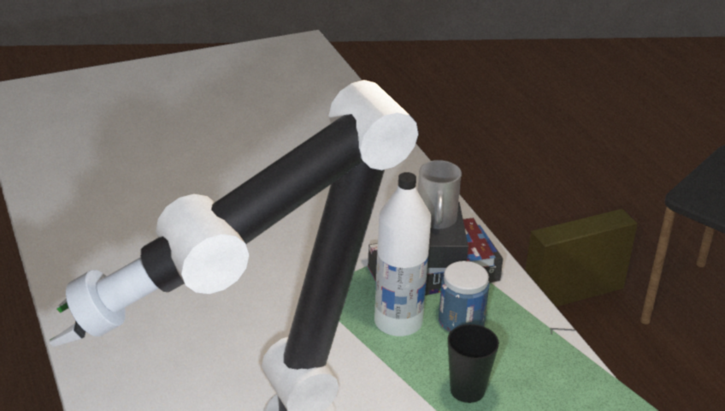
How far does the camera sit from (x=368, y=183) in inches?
59.94

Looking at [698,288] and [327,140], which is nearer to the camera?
[327,140]

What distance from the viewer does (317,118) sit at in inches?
101.13

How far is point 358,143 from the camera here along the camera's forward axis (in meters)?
1.465

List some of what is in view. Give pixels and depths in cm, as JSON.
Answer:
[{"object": "cup", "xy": [470, 370], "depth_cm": 177.8}, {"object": "jar", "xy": [463, 295], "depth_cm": 191.3}]

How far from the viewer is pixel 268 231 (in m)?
2.206

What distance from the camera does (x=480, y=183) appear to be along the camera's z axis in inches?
157.40

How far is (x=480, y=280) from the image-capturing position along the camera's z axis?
1922mm

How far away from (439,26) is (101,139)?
2.669 meters

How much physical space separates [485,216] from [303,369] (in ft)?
7.338

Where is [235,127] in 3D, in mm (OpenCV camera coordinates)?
(-291, -179, 2528)

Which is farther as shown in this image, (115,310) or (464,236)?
(464,236)

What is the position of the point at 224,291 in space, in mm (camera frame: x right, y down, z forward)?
(-257, 160, 2051)

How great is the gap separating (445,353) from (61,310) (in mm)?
728

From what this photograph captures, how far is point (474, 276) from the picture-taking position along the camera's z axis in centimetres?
192.9

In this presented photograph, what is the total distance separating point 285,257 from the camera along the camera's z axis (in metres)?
2.140

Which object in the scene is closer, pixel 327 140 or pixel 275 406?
pixel 327 140

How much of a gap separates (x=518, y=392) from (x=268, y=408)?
42.3cm
